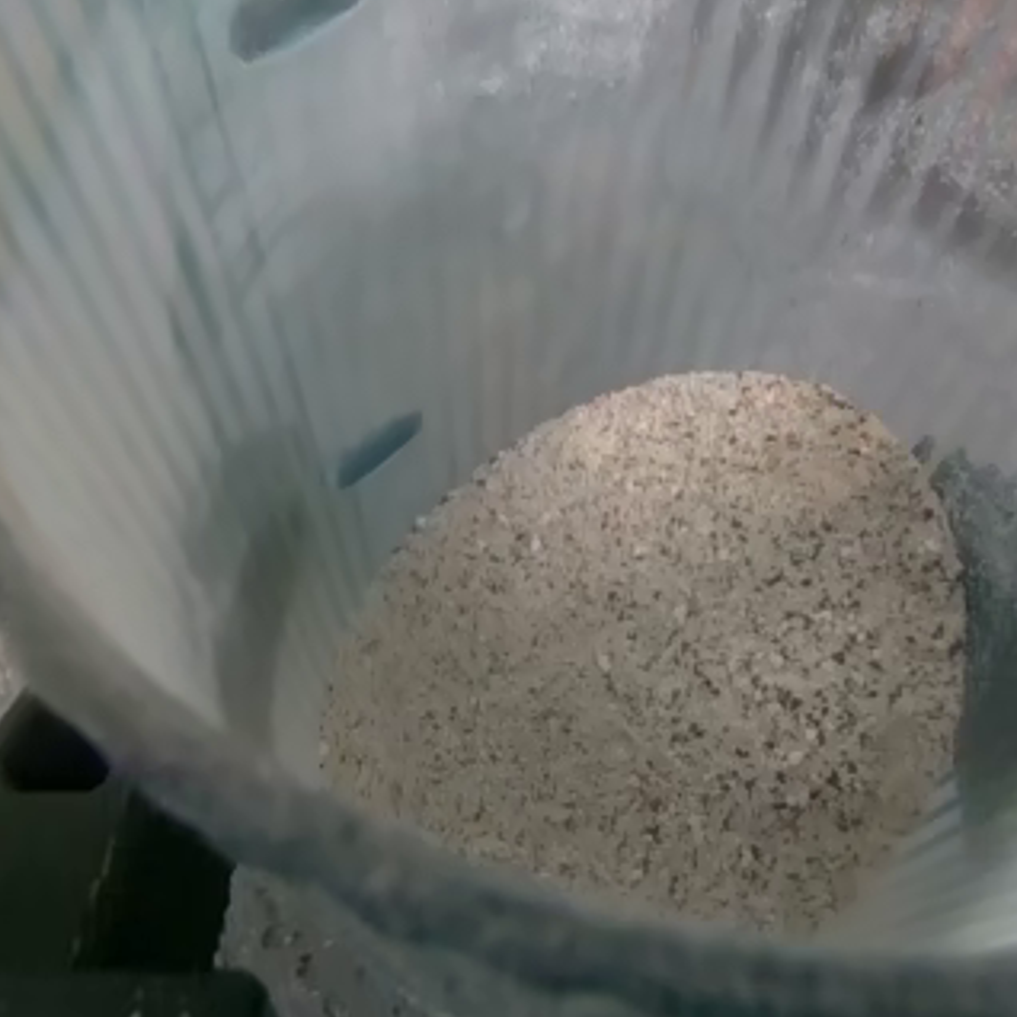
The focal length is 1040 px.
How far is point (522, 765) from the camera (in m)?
0.14
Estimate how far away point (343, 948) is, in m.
0.13
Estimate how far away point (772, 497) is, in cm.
15.2
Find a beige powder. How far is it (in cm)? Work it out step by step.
Pixel: (647, 679)
Edges: (387, 564), (957, 699)
Span in pixels = √((957 − 387)² + (699 − 564)²) = 586 px
Real span ≈ 8.2 cm
Distance from the camera = focal length × real span ÷ span in pixels = 1040 × 8.2 ÷ 586 = 14.6 cm
